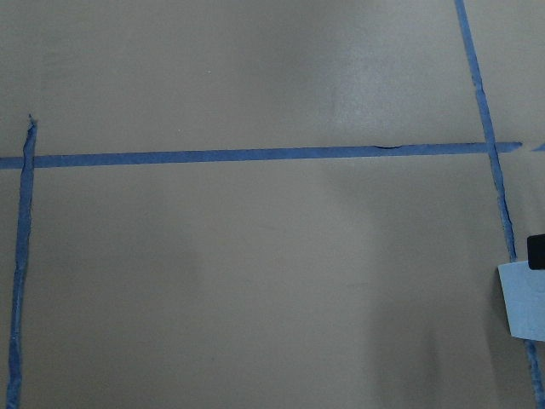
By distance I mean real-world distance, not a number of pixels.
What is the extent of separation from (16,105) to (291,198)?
0.242 meters

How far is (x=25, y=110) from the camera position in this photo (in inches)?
12.92

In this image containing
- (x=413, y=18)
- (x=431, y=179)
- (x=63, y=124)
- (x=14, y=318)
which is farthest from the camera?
(x=413, y=18)

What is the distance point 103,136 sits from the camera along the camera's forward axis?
0.330m

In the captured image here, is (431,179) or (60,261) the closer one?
(60,261)

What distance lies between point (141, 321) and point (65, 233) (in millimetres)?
92

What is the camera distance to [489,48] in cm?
39.0

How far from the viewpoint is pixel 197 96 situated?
1.136 feet

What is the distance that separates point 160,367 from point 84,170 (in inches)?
6.56

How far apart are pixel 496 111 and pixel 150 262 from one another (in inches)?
13.50

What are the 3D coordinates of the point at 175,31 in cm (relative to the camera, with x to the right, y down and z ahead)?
(-8.8, -15.8, 35.8)

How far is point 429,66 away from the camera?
14.90 inches

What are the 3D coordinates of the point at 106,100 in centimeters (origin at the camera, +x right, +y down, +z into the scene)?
(-14.2, -9.1, 33.7)

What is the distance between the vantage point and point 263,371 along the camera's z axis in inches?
11.91

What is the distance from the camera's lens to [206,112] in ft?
1.129

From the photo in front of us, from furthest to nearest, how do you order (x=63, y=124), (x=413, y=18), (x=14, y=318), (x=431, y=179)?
(x=413, y=18) → (x=431, y=179) → (x=63, y=124) → (x=14, y=318)

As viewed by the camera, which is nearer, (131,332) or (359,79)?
(131,332)

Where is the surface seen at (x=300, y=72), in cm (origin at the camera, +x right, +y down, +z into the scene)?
(2.5, -12.2, 36.2)

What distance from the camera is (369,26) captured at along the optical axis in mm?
381

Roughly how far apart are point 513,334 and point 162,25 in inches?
15.83

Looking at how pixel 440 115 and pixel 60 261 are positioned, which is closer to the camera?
pixel 60 261

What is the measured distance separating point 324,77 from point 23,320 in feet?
1.039

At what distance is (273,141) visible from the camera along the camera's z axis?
1.130 ft
